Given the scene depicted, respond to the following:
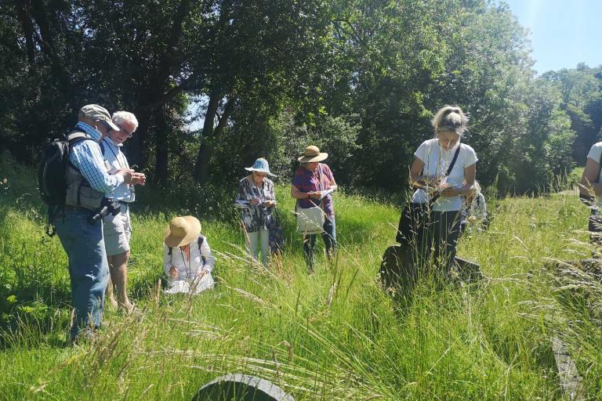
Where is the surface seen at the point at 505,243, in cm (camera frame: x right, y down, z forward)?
(152, 32, 339)

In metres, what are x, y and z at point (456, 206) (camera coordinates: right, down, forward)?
(1.23, 0.05, 3.59)

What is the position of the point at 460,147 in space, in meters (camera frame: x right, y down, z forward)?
(1.28, -0.42, 3.64)

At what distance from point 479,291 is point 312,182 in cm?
363

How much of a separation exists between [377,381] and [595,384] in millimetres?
917

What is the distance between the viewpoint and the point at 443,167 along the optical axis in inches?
120

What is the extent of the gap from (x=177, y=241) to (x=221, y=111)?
1243 centimetres

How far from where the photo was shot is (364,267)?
370cm

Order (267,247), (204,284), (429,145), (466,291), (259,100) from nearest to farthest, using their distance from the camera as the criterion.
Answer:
(466,291), (429,145), (204,284), (267,247), (259,100)

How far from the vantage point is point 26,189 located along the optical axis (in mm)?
9578

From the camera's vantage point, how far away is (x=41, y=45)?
41.2ft

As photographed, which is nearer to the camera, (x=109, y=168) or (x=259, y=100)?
(x=109, y=168)

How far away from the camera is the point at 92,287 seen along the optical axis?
353cm

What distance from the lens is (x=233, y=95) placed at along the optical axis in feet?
46.0

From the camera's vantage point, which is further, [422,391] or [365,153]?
[365,153]

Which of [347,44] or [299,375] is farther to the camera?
[347,44]

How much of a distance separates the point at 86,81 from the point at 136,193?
315 cm

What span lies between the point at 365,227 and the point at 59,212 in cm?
765

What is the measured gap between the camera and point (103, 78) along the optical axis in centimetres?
1182

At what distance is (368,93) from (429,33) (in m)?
3.16

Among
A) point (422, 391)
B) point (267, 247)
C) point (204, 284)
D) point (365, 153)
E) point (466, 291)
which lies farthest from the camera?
point (365, 153)

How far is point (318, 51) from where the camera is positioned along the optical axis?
12500 mm

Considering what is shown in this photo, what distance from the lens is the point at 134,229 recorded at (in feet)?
25.9
